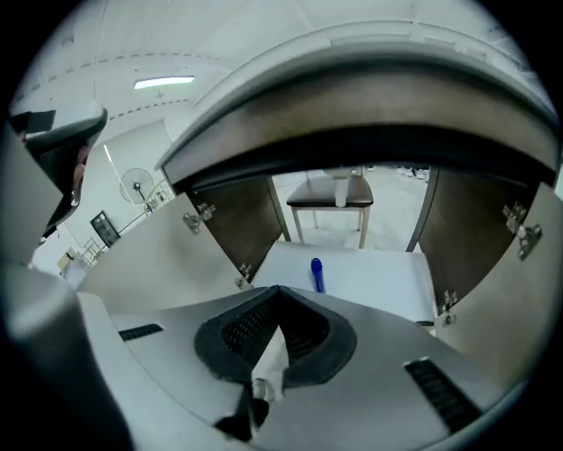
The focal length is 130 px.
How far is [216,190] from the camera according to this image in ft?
1.257

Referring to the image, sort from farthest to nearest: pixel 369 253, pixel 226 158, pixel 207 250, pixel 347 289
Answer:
pixel 369 253 → pixel 347 289 → pixel 207 250 → pixel 226 158

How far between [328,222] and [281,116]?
3.304ft

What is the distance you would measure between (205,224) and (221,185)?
179 mm

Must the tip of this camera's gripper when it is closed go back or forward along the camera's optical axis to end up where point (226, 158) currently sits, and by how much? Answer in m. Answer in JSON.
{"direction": "forward", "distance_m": 0.054}

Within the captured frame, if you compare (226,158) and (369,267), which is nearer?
(226,158)

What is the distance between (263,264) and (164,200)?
3523 mm

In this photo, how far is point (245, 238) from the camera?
1.671 feet

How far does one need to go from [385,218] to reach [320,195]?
2.332 ft

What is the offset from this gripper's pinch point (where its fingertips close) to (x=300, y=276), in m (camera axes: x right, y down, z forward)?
(0.078, 0.157, 0.396)

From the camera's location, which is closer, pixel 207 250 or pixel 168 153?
pixel 168 153

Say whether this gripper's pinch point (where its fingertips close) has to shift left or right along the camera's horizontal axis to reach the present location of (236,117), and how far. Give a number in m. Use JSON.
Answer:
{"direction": "left", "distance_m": 0.044}

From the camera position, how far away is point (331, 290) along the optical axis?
1.404 feet

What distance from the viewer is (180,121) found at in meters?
2.595

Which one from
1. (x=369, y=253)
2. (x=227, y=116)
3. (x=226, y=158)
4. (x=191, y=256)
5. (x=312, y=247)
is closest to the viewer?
(x=227, y=116)

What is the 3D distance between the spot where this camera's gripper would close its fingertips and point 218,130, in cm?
18.4

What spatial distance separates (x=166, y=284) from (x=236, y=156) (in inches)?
12.64

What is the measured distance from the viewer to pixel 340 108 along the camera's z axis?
0.083 m

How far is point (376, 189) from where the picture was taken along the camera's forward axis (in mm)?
1254

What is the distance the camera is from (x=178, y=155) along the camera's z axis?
0.622 feet

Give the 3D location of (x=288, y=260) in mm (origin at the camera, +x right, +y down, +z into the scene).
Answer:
(25, 166, 579)

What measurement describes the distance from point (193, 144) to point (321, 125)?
18.3cm

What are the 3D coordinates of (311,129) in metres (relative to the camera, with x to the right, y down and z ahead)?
(0.026, -0.085, 0.103)

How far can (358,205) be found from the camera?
46.5 cm

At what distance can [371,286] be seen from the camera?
38.9 cm

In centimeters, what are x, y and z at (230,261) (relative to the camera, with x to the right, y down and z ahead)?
(-17.4, 12.6, 41.3)

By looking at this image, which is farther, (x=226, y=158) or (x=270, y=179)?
(x=270, y=179)
